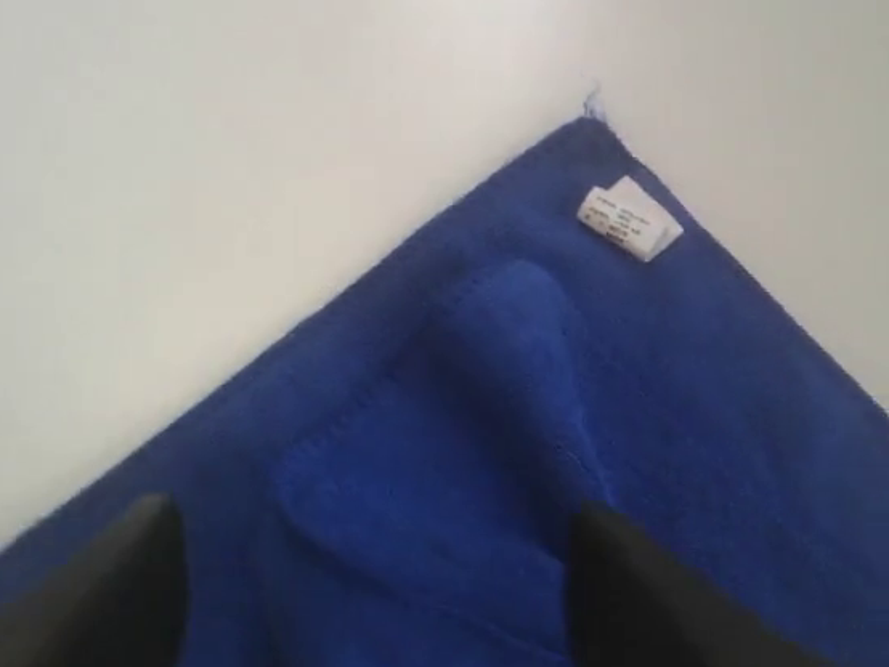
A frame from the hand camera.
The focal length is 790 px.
> Which direction on screen, down or up, brings the white tag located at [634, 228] to the blue towel located at [381, 485]?
Down.
> which way do i move the gripper sideways to get away from the white tag?
Left.
> The white tag doesn't move. Which way, right or left, does the blue towel located at [381, 485] need to travel in the image to reach it?
Right.
> With a forward move of 0.04 metres, do the fingertips end up beyond where they'd be level with the blue towel located at [381, 485]? Yes or no?
No.
